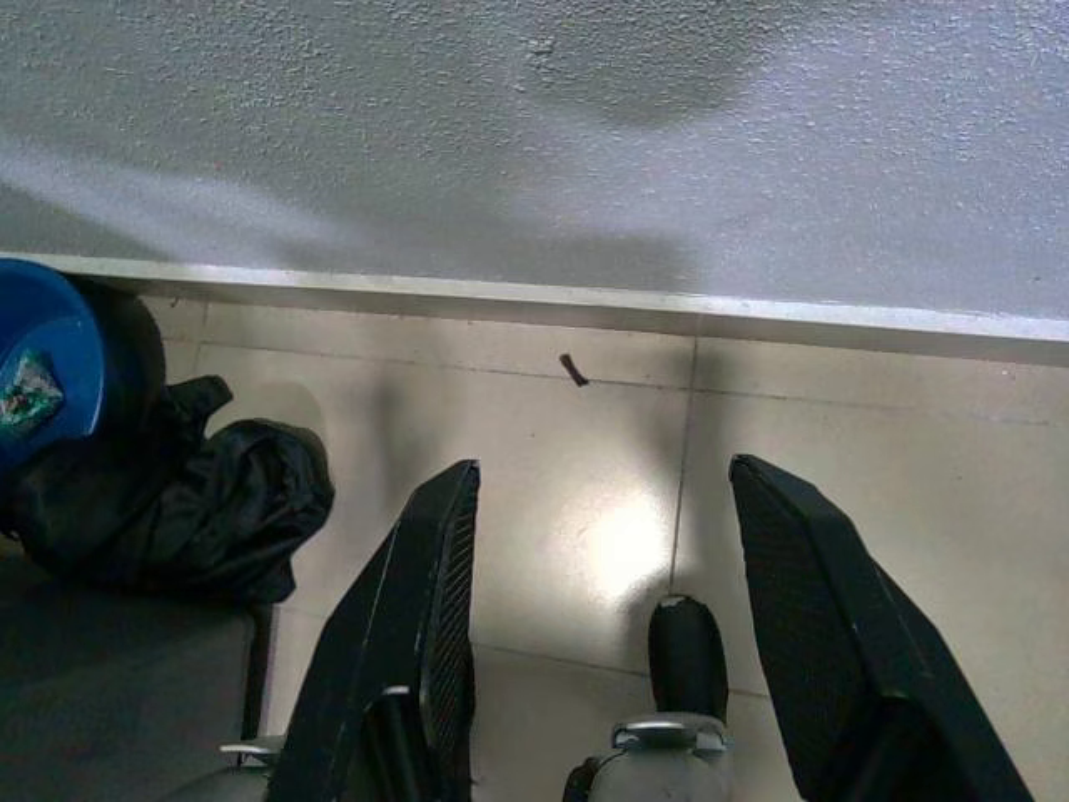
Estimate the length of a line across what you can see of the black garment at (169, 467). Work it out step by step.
True size ~ 22.7 cm
Edge pixels: (156, 590), (178, 384)
Size in the image = sqrt((178 - 156)**2 + (590 - 384)**2) = 207 px
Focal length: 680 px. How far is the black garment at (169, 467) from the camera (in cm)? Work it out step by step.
Distance = focal length * true size / size in the image = 680 * 22.7 / 207 = 74.6 cm
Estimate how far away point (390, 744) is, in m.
0.069
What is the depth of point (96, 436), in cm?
68.9
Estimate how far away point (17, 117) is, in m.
0.384
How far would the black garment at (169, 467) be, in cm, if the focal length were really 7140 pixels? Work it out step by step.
Distance = focal length * true size / size in the image = 7140 * 22.7 / 207 = 783.0 cm
